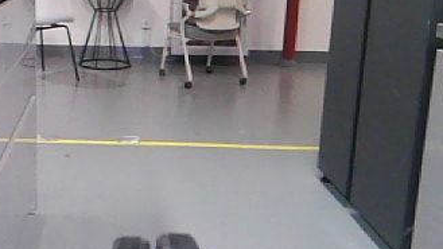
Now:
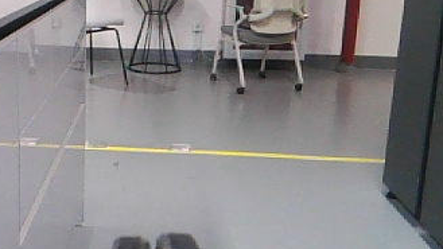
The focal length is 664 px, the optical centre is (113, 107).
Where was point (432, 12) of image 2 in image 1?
[358, 7]
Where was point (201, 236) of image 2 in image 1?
[148, 220]
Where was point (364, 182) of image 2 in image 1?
[301, 168]
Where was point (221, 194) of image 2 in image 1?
[168, 182]
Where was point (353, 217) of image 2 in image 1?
[290, 200]
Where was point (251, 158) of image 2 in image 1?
[196, 148]
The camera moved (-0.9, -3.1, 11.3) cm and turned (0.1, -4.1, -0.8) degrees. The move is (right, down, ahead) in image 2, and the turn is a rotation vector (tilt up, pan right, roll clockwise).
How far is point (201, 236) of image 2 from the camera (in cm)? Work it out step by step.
In image 1: (148, 220)
Lens distortion: small
With the camera's turn undone = (148, 220) rotated by (-0.1, 4.1, 0.8) degrees = (194, 223)
Shift in y = 223 - 236 = -13 px
Pixels from centre = 223 - 107 = 116 px
Depth = (focal length * move down - pixels from centre * move ahead) / shift = (664 * (-3.1) - 116 * 11.3) / (-13) = (-2058.4 - 1310.8) / (-13) = -3369.2 / (-13) = 259.2 cm
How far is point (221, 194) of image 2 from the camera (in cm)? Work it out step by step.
In image 1: (168, 182)
Lens distortion: small
With the camera's turn undone = (168, 182) rotated by (-0.1, 4.1, 0.8) degrees = (215, 185)
Shift in y = 185 - 194 = -9 px, too small to triangulate
Depth ~ 299.2 cm
